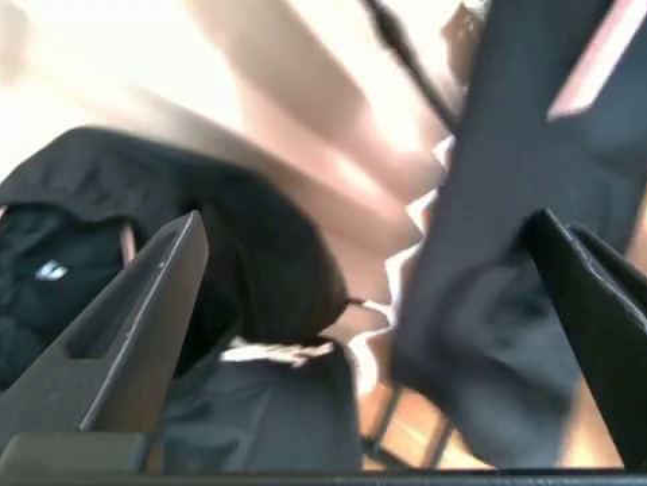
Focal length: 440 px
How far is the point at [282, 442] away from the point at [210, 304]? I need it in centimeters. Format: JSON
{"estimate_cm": 15.4}
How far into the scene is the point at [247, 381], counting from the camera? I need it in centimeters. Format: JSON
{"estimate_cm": 40.9}
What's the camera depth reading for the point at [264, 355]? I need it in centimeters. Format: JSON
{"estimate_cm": 43.9}
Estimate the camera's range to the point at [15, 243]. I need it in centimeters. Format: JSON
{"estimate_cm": 35.8}
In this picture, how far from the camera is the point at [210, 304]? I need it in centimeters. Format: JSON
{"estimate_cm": 42.6}
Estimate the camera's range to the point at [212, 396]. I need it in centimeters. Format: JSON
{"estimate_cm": 37.8}
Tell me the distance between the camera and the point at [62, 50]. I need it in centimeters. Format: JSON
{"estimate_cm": 47.4}
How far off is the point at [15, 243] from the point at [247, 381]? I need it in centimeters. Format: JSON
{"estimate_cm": 22.4}
